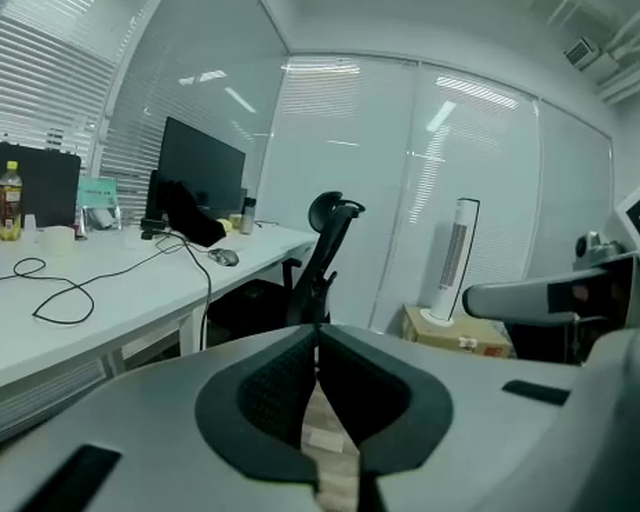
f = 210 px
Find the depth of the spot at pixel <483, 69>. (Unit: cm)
roughly 105.3 cm

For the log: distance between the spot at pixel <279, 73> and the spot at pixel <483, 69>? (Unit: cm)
roughly 178.9 cm

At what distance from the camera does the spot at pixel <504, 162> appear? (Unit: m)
roughly 1.220 m

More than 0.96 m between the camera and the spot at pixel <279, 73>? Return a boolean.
true

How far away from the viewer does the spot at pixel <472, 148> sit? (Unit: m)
roughly 1.259 m

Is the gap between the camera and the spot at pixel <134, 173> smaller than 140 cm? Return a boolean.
true

